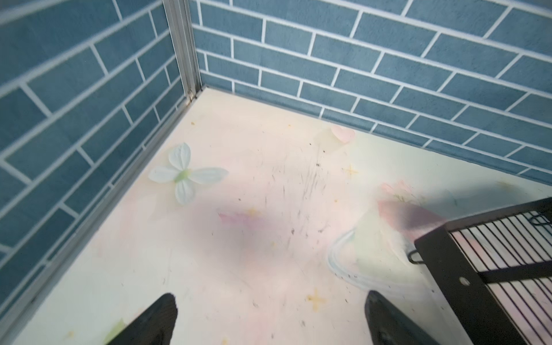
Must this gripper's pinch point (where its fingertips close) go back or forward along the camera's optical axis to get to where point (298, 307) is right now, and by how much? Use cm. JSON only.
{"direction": "forward", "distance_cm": 14.0}

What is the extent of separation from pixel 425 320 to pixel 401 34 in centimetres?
39.8

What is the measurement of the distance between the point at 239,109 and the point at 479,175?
0.511 m

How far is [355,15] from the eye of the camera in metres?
0.316

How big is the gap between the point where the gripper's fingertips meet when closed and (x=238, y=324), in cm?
15.8

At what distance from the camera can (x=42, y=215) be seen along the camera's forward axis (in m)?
0.242

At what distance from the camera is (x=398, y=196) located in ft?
1.122

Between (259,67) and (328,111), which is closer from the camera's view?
(259,67)

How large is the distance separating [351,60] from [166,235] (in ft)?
1.379

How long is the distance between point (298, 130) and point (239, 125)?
0.122 m

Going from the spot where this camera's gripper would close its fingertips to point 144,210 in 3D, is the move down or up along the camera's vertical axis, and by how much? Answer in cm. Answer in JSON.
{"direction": "up", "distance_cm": 2.2}

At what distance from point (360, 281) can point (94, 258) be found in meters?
0.340

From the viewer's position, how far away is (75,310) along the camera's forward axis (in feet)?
0.684

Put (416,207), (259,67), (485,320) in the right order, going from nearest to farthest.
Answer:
(485,320)
(416,207)
(259,67)

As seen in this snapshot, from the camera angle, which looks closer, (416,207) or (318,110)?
(416,207)

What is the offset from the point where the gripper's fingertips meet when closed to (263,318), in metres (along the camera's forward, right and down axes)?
(0.130, -0.005, 0.089)

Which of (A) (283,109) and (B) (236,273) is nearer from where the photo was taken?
(B) (236,273)

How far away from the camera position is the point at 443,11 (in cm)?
28.8

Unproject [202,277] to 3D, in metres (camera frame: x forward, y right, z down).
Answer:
(0.239, -0.081, 0.102)

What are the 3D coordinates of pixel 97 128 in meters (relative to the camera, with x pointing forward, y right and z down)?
(0.285, -0.252, -0.083)

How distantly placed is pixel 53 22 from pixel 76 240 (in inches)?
9.27

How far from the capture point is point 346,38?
0.341 meters

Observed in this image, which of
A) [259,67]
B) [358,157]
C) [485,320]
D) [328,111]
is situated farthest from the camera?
[328,111]

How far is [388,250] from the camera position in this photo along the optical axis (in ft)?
0.934

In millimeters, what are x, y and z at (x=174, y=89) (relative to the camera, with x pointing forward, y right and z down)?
(424, -205, -203)

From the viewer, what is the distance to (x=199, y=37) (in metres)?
0.403

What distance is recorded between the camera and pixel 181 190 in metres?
0.299
